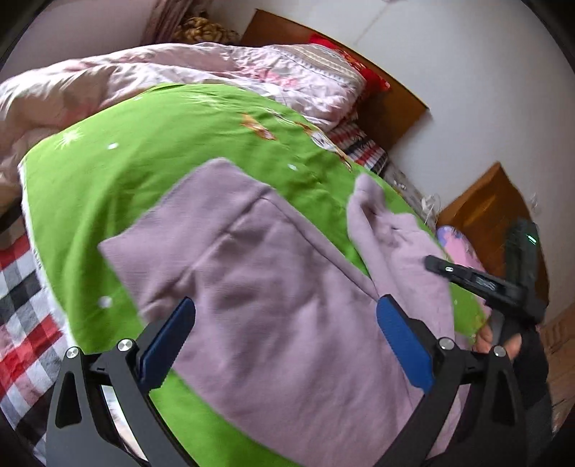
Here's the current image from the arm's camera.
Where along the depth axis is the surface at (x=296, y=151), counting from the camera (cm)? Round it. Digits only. 27
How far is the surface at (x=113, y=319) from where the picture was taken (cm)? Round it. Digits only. 10
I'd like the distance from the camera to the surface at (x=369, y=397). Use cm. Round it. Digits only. 14
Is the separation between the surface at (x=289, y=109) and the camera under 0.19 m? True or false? false
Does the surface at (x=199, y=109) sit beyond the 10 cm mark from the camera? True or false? true
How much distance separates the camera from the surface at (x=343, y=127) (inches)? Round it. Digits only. 45
